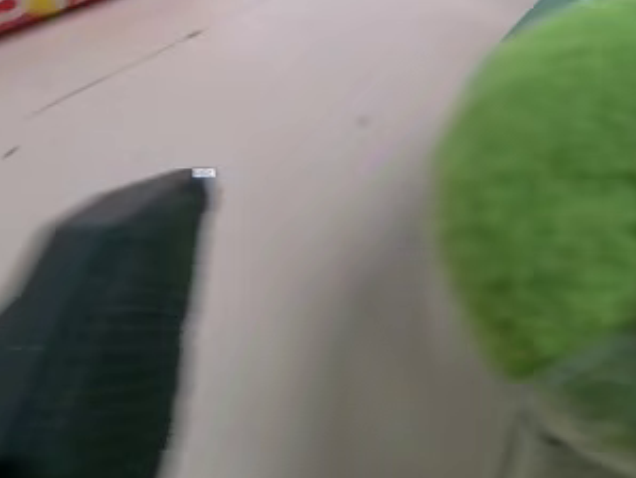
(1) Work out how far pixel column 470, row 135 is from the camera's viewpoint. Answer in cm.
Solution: approx. 8.7 cm
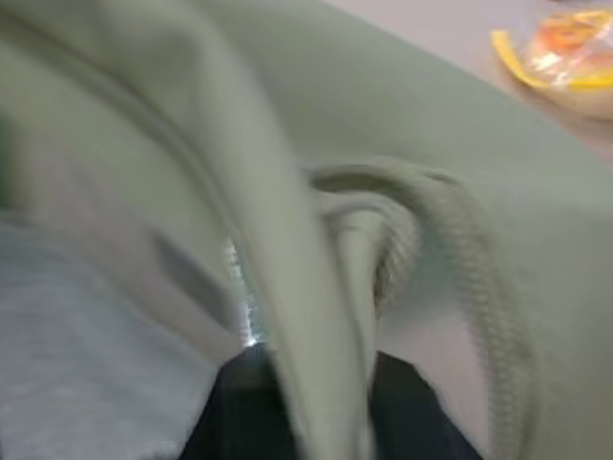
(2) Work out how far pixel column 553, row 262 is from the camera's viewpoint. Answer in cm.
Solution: approx. 10.0 cm
